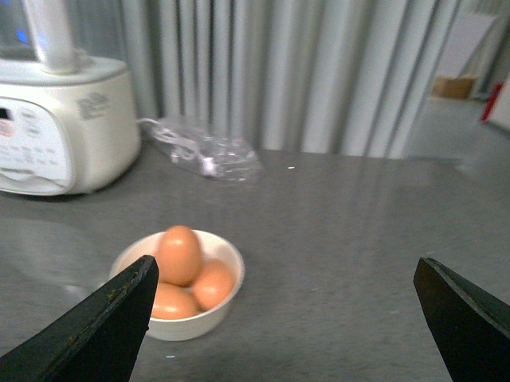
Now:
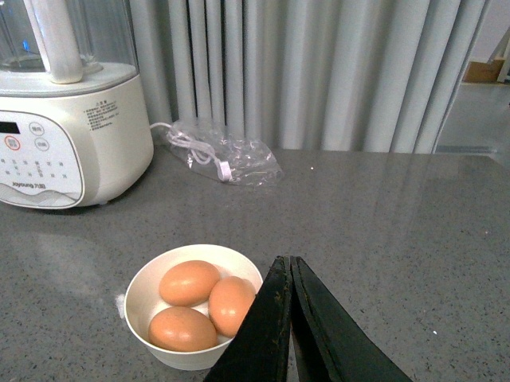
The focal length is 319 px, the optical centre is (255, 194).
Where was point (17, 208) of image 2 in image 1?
[4, 194]
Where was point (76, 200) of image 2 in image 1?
[63, 187]
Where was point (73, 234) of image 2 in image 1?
[59, 220]
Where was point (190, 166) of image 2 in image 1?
[174, 161]
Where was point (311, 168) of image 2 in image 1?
[291, 167]
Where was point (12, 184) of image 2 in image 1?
[1, 169]
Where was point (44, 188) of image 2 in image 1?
[32, 174]
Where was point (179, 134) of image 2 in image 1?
[165, 130]
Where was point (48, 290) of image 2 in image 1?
[35, 270]
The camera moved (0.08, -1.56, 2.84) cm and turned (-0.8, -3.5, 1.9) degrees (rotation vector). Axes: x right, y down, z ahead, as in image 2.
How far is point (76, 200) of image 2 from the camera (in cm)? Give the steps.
Match in image 1: (63, 187)
Lens distortion: small
Corrected for the turn = (63, 187) rotated by (0.8, 3.5, -1.9) degrees = (88, 189)
Shift in x = 88 − 76 = 12 px
Pixels from centre = 88 − 255 = -167 px
Depth = (focal length × move right − pixels from centre × move ahead) / shift = (319 × 0.08 − (-167) × 2.84) / 12 = (25.52 − (-474.28)) / 12 = 499.8 / 12 = 41.6 cm
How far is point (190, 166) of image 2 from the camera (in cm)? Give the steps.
Match in image 1: (174, 161)
Lens distortion: small
Corrected for the turn = (174, 161) rotated by (0.8, 3.5, -1.9) degrees = (193, 159)
Shift in y = 159 − 166 = -7 px, too small to triangulate
Depth ≈ 57.7 cm
